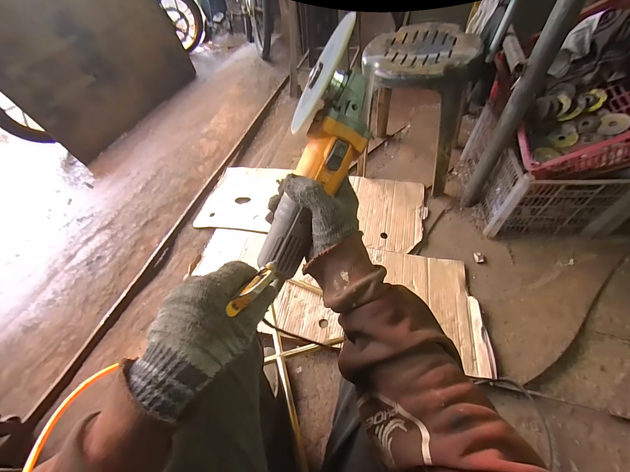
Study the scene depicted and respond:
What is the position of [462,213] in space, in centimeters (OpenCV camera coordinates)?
(49.7, -7.5, 93.5)

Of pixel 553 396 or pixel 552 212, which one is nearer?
pixel 553 396

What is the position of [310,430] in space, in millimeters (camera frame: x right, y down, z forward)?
(-11, 456, 652)

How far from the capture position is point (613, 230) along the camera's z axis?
2.547ft

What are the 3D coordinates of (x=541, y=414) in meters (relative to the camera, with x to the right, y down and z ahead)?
(0.490, 0.386, 0.599)

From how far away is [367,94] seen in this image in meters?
0.82

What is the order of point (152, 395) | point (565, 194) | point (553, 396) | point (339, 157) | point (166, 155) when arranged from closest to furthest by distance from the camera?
point (152, 395) < point (339, 157) < point (553, 396) < point (565, 194) < point (166, 155)

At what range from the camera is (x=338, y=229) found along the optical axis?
0.31 meters

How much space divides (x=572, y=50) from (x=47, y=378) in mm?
1667

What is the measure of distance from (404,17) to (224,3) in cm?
150.0

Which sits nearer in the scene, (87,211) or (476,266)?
(476,266)

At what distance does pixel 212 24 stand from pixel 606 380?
2986 mm

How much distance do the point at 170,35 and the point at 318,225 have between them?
218.7cm

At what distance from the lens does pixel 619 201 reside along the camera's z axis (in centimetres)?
71.4

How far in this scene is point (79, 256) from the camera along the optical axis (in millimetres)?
1012

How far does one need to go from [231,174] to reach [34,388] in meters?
0.89

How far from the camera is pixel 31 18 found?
127.1cm

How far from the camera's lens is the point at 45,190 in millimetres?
1412

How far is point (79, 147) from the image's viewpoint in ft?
4.96

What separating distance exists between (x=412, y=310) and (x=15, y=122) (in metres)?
2.09

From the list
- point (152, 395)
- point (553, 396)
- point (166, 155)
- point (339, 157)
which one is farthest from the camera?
point (166, 155)

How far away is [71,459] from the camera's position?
206 mm

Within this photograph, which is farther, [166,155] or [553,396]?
[166,155]
